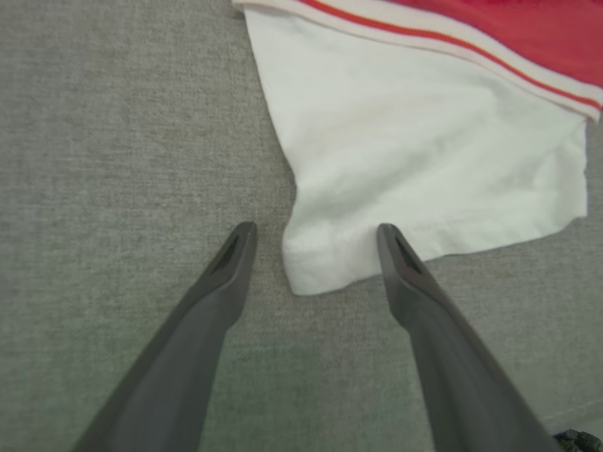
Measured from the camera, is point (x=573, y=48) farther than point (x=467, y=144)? Yes.
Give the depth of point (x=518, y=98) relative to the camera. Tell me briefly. Roughly 11.9 cm from the viewpoint.
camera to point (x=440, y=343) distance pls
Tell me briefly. Roughly 6.6 cm.
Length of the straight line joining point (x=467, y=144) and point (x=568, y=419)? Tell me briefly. 11.5 cm
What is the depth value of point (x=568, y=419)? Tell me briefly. 11.5 cm, roughly.
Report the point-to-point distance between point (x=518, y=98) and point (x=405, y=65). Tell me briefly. My estimate is 4.8 cm.
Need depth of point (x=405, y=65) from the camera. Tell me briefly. 12.0 cm from the camera.
